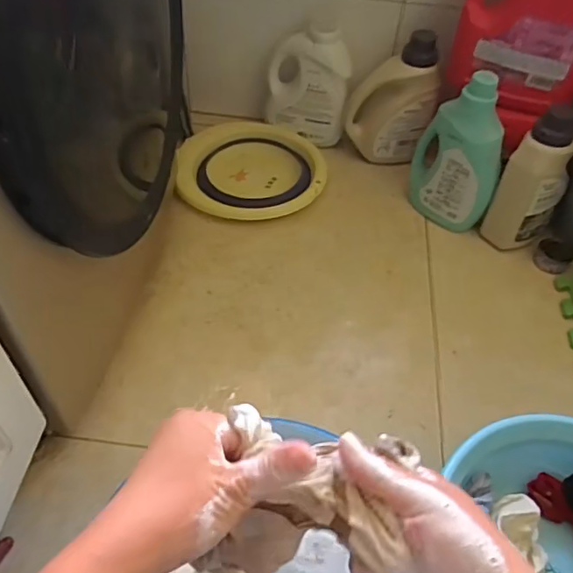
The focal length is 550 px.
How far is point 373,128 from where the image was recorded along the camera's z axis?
3.875 ft

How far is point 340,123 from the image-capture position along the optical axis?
121.8cm

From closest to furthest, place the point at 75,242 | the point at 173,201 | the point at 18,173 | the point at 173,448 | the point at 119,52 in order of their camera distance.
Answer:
the point at 173,448 < the point at 18,173 < the point at 75,242 < the point at 119,52 < the point at 173,201

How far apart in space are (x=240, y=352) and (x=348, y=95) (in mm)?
632

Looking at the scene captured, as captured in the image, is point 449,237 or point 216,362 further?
point 449,237

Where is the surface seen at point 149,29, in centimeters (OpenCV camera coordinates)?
(-20.7, -38.9, 83.7)

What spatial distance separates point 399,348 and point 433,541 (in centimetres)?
65.7

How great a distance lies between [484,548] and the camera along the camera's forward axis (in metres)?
0.257

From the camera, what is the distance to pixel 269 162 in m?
1.222

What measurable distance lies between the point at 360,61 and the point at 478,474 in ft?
2.760

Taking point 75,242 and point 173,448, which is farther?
point 75,242

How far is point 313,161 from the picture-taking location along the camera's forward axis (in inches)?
47.00

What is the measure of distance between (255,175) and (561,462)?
79.0 cm

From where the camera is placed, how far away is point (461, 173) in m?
1.030

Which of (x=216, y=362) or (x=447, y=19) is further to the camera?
(x=447, y=19)

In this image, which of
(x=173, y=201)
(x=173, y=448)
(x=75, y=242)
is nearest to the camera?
(x=173, y=448)

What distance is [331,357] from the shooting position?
2.964ft

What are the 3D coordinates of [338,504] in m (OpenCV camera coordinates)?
(0.027, 0.113, 0.287)

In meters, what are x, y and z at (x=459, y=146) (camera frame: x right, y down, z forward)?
(0.310, -0.251, 0.992)

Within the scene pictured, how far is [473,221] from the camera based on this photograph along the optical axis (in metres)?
1.089

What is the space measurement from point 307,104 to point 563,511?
2.964 ft

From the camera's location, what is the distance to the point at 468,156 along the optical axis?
0.992 meters

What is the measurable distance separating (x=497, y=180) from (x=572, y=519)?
0.580 m
